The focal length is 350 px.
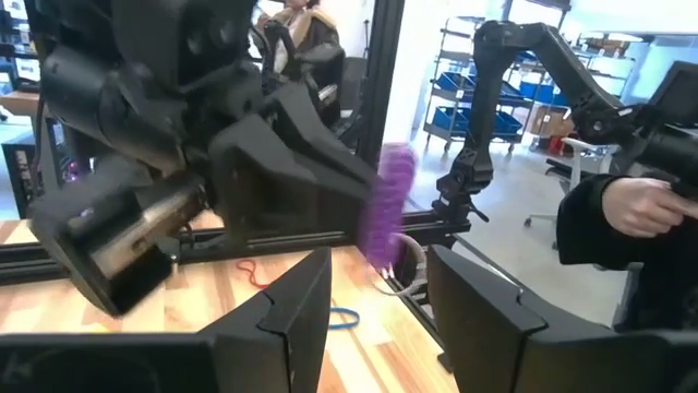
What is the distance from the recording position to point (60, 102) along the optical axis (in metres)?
0.190

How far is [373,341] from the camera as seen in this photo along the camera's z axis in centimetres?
44.9

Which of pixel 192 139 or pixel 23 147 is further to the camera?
pixel 23 147

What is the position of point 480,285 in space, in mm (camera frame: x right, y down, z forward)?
(28, 19, 78)

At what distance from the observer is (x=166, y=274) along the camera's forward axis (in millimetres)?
155

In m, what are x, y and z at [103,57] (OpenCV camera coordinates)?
(-0.134, -0.077, 0.189)

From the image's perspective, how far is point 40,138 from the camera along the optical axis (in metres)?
1.516

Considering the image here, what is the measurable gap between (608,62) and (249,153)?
5991 mm

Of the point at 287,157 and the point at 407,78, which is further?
the point at 407,78

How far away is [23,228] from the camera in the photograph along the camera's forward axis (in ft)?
1.859

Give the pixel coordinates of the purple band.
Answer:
(395, 202)

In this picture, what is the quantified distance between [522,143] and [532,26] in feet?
17.073

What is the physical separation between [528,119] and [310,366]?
5829 mm

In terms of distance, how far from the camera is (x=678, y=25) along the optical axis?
13.784ft

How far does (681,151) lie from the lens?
35.9cm

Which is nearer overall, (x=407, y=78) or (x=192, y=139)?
(x=192, y=139)

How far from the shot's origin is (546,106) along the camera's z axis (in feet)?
16.714

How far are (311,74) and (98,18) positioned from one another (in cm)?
10.8
